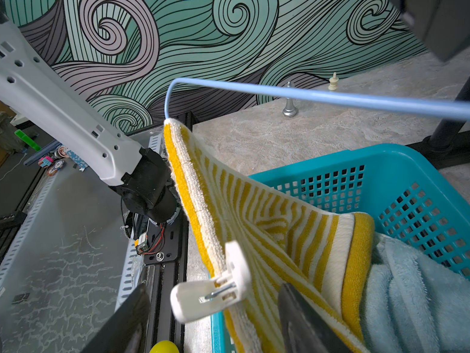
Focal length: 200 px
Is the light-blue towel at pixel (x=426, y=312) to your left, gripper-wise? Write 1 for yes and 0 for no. 0
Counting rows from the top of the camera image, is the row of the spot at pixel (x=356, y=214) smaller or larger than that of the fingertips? The row number is smaller for the spot at pixel (x=356, y=214).
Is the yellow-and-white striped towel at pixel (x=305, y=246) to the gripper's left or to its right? Right.
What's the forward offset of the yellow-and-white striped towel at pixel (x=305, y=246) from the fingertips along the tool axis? I'd say 12.3 centimetres.
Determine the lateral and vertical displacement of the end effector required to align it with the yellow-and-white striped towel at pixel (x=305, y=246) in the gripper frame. Move the gripper 11.3 centimetres to the right and 8.7 centimetres down.
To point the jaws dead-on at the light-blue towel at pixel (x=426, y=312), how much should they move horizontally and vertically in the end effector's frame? The in-plane displacement from the gripper axis to the light-blue towel at pixel (x=426, y=312) amounts to 17.0 centimetres to the right and 7.2 centimetres down.
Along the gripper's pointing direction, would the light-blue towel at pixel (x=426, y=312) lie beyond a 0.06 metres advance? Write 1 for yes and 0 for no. 0
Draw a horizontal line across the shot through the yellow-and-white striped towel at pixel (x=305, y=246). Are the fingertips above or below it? The fingertips appear below the yellow-and-white striped towel at pixel (x=305, y=246) in the shot.
